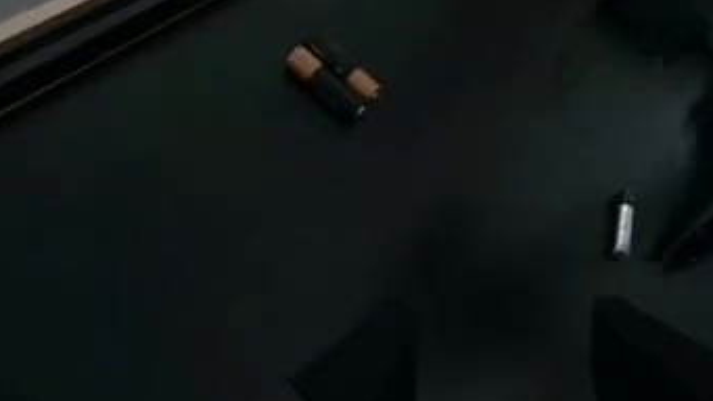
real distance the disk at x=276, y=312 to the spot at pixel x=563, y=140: not in view
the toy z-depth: not in this picture
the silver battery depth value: 39.1 cm
